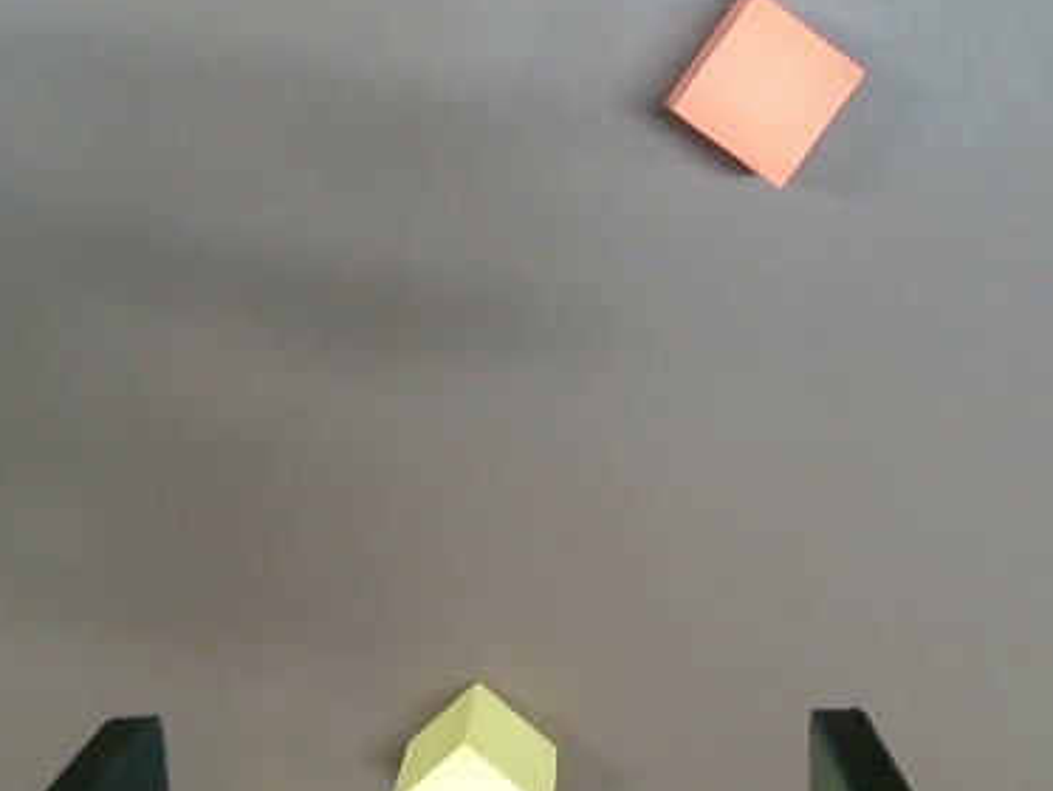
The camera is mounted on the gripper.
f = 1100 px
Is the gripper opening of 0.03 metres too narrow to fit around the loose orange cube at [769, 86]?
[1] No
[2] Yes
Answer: 2
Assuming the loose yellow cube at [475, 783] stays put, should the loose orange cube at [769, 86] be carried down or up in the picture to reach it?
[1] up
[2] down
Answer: 2
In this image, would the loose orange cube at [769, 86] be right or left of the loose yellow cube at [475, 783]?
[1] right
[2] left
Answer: 1
